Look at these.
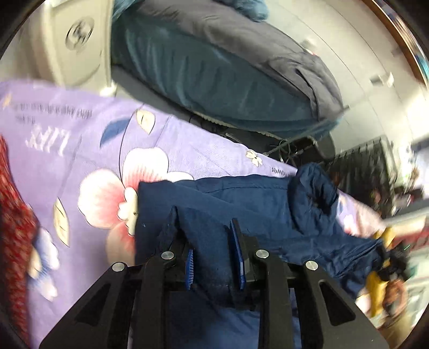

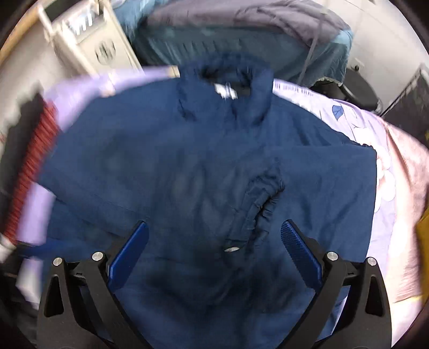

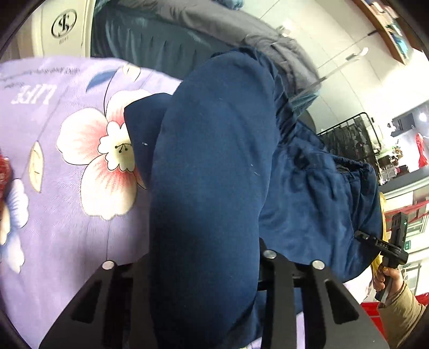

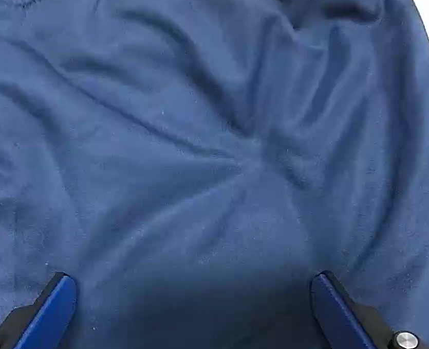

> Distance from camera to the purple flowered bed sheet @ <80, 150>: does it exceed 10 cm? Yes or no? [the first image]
yes
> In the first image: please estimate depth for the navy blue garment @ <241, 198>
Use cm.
23.2 cm
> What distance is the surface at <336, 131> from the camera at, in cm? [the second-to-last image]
101.9 cm
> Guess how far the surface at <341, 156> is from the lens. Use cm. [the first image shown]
106.6 cm
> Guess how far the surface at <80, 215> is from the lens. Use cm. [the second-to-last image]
12.0 cm
